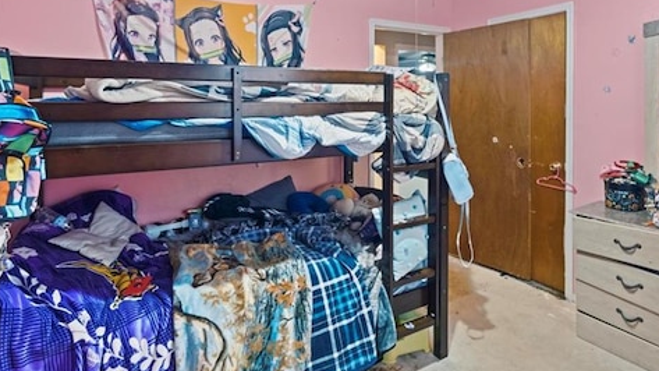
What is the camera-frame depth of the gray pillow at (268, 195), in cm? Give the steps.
Edge pixels: (251, 206), (295, 184)
Physical size across the view ≈ 31.6 cm
Size in pixels = √((295 - 251)² + (206 - 184)²) = 49 px
Focal length ≈ 440 px
Distance = focal length · physical size / size in pixels = 440 · 31.6 / 49 = 283.8 cm
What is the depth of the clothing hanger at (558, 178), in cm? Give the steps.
Edge pixels: (535, 179), (577, 190)
Physical size across the view ≈ 30.4 cm
Size in pixels = √((577 - 535)² + (190 - 179)²) = 43 px
Distance = focal length · physical size / size in pixels = 440 · 30.4 / 43 = 311.1 cm
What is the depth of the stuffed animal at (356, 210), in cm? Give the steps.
Edge pixels: (346, 224), (376, 196)
Physical size across the view ≈ 24.3 cm
Size in pixels = √((376 - 346)² + (224 - 196)²) = 41 px
Distance = focal length · physical size / size in pixels = 440 · 24.3 / 41 = 260.8 cm
